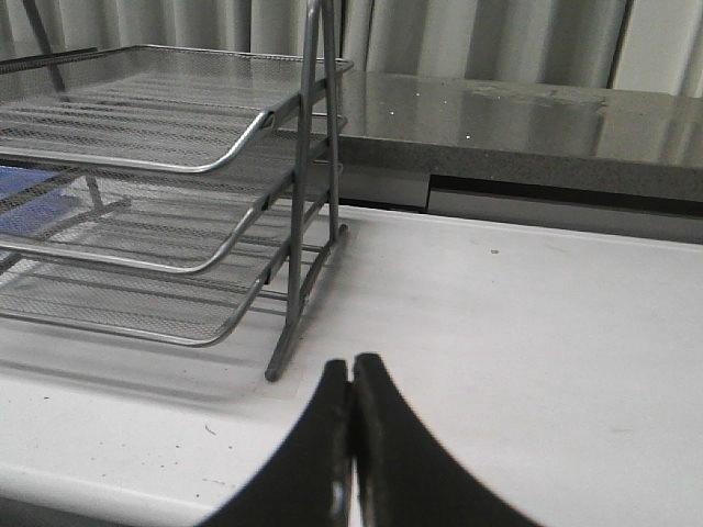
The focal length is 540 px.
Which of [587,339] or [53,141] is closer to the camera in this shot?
[53,141]

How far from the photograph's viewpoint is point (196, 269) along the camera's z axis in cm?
32.0

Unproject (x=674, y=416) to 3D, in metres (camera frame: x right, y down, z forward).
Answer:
(0.230, 0.117, 0.384)

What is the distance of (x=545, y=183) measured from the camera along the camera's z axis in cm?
65.2

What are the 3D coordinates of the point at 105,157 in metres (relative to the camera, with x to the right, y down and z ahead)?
(-0.147, -0.057, 0.331)

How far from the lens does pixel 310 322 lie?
18.38 inches

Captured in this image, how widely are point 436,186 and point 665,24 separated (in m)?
0.80

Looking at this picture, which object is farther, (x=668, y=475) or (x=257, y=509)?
(x=668, y=475)

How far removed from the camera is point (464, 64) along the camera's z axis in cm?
124.8

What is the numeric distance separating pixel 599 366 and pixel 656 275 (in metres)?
0.20

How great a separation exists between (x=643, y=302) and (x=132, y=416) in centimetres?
46.3

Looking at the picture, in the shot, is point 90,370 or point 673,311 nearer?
point 90,370

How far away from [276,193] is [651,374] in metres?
0.32

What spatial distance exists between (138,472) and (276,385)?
4.19 inches

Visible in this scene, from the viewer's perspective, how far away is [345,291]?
51.8 cm

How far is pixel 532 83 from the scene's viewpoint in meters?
1.22

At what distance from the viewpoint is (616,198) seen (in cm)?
65.8

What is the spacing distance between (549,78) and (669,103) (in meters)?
0.27

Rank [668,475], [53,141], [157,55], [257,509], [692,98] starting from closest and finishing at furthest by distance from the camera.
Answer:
[257,509] → [668,475] → [53,141] → [157,55] → [692,98]

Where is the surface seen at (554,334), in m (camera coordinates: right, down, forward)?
(0.178, 0.072, 0.470)

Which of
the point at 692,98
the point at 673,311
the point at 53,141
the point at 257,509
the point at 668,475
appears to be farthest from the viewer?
the point at 692,98

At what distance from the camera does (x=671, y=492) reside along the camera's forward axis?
0.33 m

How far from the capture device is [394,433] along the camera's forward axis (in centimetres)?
8.2
